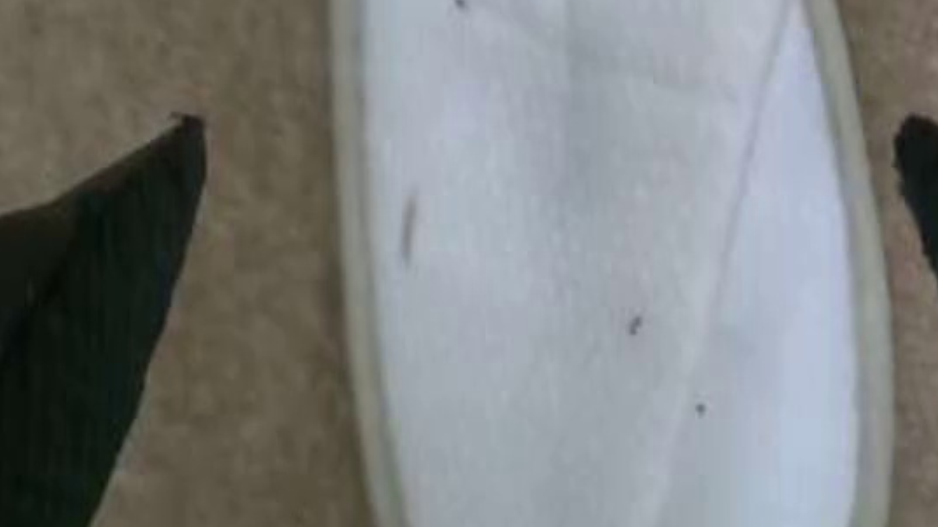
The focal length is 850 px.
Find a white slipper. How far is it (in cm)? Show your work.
Pixel: (598, 100)
Endpoints: (336, 133), (851, 84)
Apparent span = √((851 - 336)² + (133 - 84)²) = 517 px
Actual span ≈ 11.4 cm
Distance from the camera = focal length × actual span / apparent span = 850 × 11.4 / 517 = 18.7 cm
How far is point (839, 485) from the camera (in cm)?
18.6
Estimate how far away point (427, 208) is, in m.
0.19
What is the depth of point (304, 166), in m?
0.19
